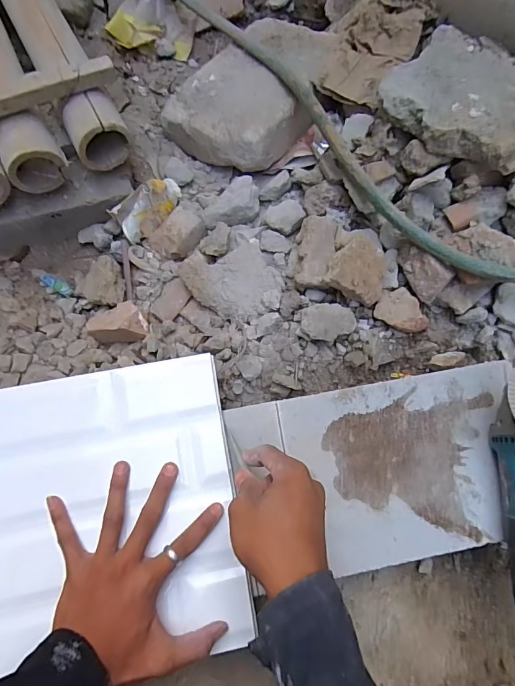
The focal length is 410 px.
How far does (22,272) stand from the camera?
63.9 cm

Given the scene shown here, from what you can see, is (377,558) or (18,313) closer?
(377,558)

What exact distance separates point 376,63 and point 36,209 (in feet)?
1.800

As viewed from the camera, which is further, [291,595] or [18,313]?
[18,313]

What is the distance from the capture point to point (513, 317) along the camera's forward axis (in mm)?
519

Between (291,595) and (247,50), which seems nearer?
(291,595)

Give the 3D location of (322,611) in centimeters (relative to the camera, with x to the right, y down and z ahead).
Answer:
(4.4, 18.1, 27.5)

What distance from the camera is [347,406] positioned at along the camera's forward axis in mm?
488

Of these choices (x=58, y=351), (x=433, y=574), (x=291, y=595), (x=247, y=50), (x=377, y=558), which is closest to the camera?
(x=291, y=595)

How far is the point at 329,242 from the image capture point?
546 millimetres

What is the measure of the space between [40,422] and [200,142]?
0.465 m

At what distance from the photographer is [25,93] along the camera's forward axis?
0.518 meters

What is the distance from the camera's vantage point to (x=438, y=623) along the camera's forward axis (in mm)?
508

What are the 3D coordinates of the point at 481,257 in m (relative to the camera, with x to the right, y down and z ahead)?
(0.282, -0.108, 0.514)

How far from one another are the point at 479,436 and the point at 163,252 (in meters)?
0.496

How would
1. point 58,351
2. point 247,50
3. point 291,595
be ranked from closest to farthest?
1. point 291,595
2. point 58,351
3. point 247,50

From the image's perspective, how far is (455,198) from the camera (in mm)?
534

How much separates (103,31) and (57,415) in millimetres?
767

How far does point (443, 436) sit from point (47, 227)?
0.629m

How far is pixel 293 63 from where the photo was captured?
646 mm

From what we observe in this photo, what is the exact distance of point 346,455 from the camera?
0.474 metres

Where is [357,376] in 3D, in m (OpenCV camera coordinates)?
(0.137, 0.046, 0.562)

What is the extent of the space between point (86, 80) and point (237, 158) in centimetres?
22.2
